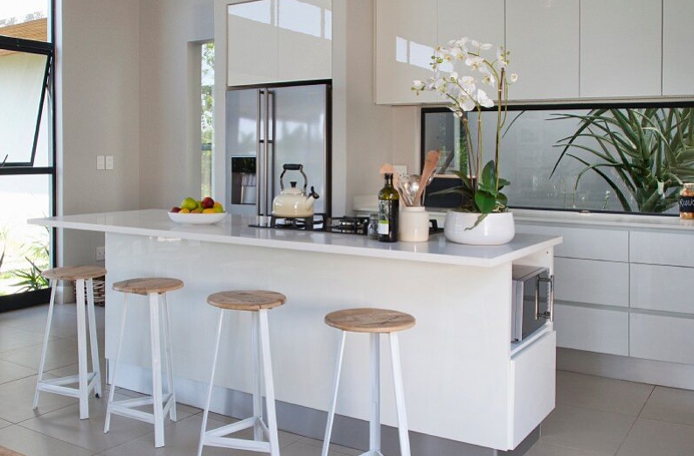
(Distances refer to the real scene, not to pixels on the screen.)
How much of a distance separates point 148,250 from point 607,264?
2.59m

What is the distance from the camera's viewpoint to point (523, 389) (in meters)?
3.10

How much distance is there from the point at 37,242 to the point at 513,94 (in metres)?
4.09

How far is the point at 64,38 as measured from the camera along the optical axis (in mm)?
6318

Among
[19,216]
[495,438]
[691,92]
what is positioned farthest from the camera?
[19,216]

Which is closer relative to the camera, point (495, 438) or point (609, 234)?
point (495, 438)

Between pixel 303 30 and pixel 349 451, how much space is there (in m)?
3.08

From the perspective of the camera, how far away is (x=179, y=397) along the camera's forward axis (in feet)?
13.0

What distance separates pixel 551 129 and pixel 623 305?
1.44 m

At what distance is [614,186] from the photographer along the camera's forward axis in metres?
5.10

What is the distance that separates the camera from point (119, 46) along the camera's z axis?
681 centimetres

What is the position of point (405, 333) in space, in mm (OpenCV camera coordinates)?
(245, 437, 3181)

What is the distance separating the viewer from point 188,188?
6.71 metres

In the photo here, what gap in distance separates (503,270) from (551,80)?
220 cm

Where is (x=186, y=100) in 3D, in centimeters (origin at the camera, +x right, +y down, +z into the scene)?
(-140, -111, 666)

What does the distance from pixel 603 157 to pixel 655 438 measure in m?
2.14

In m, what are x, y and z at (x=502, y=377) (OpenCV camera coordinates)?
(0.60, 0.58, 2.97)

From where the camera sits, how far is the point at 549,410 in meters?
3.43

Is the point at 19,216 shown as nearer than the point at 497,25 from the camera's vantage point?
No

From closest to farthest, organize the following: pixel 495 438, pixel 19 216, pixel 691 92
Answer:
pixel 495 438, pixel 691 92, pixel 19 216

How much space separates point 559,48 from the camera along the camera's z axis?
4.70 metres

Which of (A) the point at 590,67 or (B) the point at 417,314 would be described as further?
(A) the point at 590,67

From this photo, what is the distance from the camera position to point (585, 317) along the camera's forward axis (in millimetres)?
4506
